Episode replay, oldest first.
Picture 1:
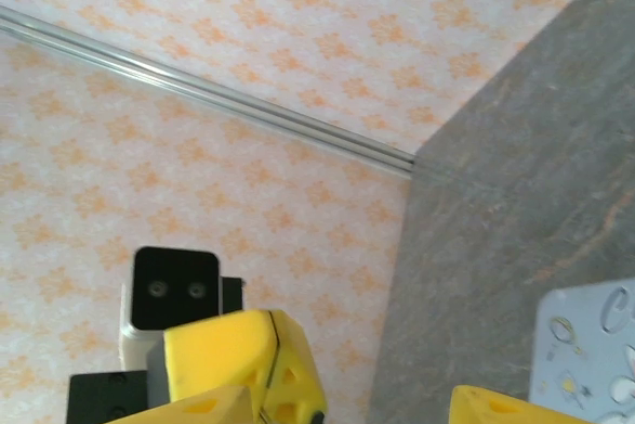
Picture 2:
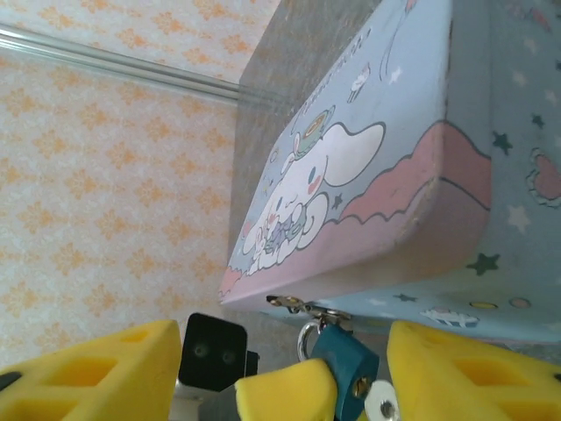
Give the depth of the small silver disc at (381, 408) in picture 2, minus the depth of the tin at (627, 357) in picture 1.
-9.0 centimetres
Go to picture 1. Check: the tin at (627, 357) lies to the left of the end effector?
no
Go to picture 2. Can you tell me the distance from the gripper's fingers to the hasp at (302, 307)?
4.5 centimetres
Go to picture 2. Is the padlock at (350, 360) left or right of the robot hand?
right
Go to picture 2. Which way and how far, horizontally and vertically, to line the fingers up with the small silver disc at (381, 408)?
3.0 centimetres right / 3.0 centimetres down
